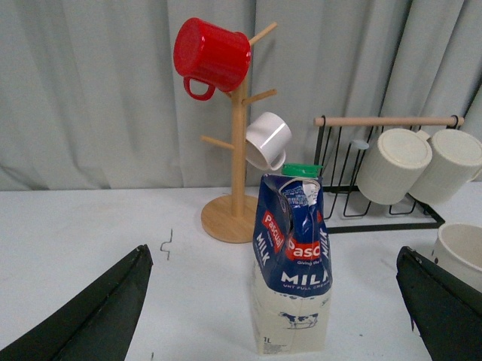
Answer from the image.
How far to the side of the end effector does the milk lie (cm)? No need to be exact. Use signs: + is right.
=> +3
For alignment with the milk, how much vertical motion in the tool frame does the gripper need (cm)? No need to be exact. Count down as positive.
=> +10
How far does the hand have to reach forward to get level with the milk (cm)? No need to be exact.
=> 10
